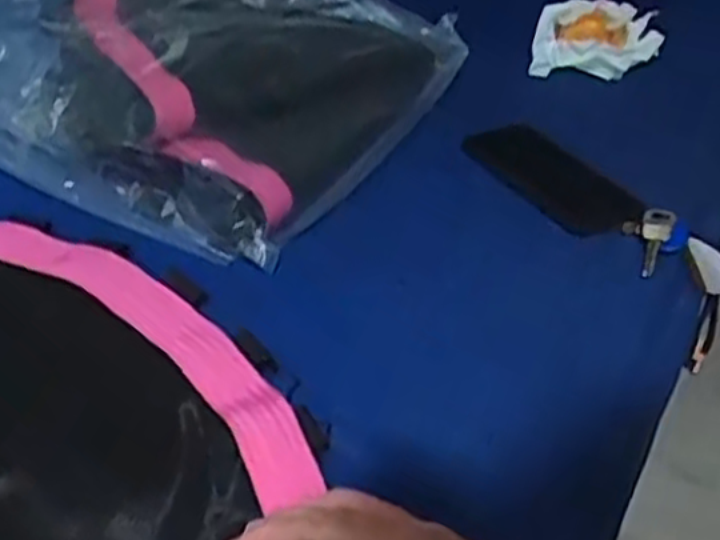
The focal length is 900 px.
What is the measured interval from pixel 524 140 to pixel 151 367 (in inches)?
14.20

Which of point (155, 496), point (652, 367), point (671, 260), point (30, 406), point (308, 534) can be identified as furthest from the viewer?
point (652, 367)

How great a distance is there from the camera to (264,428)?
53.2 centimetres

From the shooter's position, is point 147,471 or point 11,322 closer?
point 147,471

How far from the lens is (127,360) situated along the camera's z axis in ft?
1.922

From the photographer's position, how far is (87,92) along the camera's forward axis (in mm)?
699

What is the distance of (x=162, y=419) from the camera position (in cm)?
54.4

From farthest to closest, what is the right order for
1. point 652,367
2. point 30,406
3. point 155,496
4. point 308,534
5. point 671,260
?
point 652,367 > point 671,260 > point 30,406 > point 155,496 > point 308,534

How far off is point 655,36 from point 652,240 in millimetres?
336

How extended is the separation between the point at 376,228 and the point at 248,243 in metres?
0.137

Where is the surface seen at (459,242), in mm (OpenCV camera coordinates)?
(84, -24, 768)

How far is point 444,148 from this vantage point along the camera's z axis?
0.765 meters

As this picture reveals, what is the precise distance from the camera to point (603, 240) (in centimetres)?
72.7

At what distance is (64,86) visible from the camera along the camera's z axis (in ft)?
2.317

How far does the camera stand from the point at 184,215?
26.75 inches

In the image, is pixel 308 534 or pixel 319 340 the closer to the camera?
pixel 308 534

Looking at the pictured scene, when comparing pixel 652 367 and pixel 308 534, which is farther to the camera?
pixel 652 367

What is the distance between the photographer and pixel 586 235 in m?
0.737

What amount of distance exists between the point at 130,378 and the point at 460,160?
339 millimetres

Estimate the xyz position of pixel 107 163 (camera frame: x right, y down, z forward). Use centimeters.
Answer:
(-19.7, -8.3, 69.3)

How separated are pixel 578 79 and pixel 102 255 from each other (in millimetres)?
504

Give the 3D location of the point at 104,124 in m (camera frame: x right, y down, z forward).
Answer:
(-0.198, -0.113, 0.688)

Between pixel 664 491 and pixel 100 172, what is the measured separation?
0.997 metres
